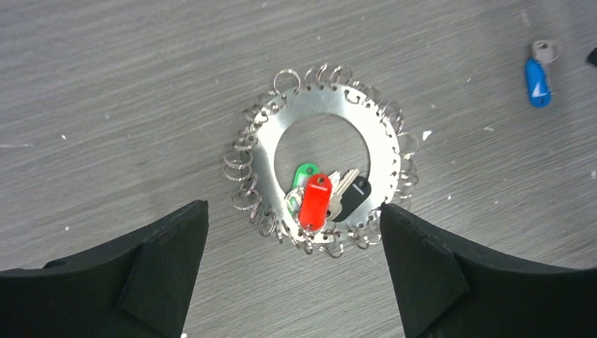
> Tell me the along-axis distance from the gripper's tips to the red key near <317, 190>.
Roughly 72 mm ahead of the tips.
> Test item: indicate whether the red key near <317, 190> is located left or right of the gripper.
It's right for the red key near <317, 190>.
